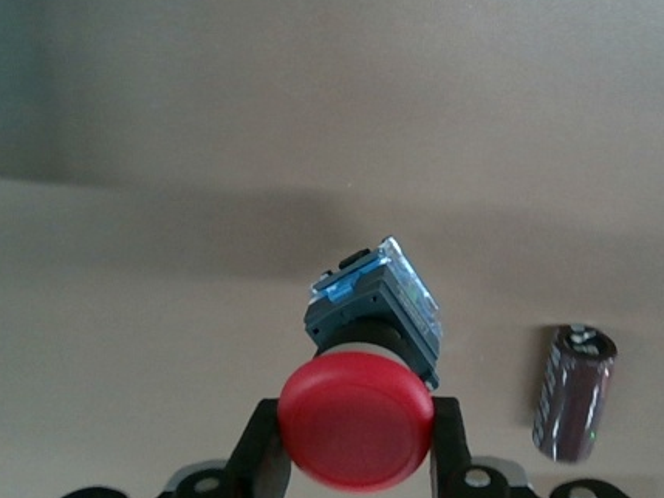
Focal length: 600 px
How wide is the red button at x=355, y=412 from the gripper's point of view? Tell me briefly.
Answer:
The red button at x=355, y=412 has a width of 37 millimetres.
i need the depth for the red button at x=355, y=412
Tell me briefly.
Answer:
The distance between the lens and the red button at x=355, y=412 is 142 millimetres.
